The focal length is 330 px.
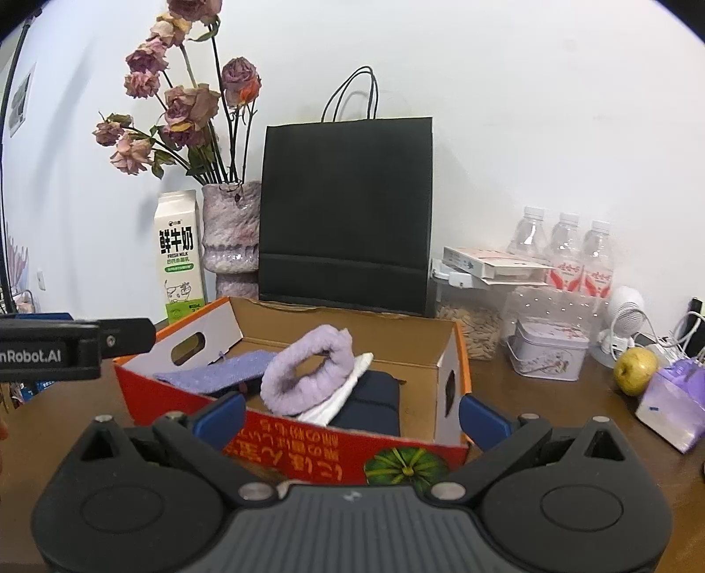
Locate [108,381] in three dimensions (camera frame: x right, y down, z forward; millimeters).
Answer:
(-331, 86, 344)

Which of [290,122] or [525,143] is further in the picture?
[290,122]

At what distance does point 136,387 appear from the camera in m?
0.251

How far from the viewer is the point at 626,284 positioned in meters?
0.422

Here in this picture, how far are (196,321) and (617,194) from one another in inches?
26.55

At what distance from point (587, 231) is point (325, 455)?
1.666 ft

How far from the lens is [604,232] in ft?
1.279

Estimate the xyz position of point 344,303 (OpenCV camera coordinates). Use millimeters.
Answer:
(-13, -20, 466)

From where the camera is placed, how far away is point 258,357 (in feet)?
1.217

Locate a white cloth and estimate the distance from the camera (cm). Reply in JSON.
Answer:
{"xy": [339, 399], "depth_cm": 26.3}

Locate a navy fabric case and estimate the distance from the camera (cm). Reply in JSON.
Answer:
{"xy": [375, 403], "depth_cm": 29.9}

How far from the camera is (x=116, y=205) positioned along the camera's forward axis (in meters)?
0.683

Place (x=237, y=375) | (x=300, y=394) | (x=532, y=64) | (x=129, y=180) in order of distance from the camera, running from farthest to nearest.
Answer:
(x=129, y=180), (x=532, y=64), (x=237, y=375), (x=300, y=394)

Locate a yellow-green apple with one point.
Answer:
(635, 370)

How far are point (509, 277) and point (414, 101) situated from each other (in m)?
0.323

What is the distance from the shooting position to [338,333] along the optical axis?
28.2 cm

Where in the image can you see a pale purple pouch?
(674, 401)

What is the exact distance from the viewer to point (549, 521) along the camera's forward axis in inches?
1.64

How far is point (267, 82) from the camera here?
0.484 m

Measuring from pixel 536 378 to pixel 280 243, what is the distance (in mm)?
415

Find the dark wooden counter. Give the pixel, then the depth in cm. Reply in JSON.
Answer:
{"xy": [550, 399], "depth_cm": 34.8}

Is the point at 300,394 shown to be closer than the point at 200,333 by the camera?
Yes
